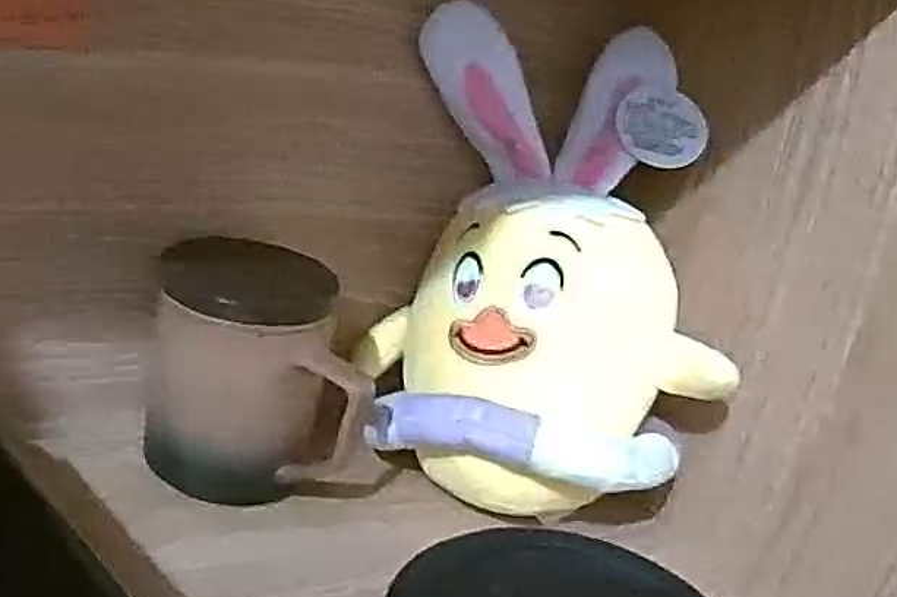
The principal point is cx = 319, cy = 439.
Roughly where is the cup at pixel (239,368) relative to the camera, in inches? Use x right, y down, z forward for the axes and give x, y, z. (-1.6, -0.7, 16.5)
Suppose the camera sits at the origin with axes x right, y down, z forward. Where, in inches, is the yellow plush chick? (4.2, -1.9, 17.2)
